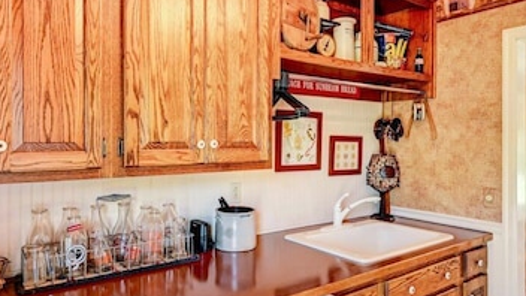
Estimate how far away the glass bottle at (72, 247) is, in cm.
142.5
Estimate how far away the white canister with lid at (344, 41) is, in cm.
203.1
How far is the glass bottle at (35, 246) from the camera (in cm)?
137.1
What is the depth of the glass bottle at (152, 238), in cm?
161.0
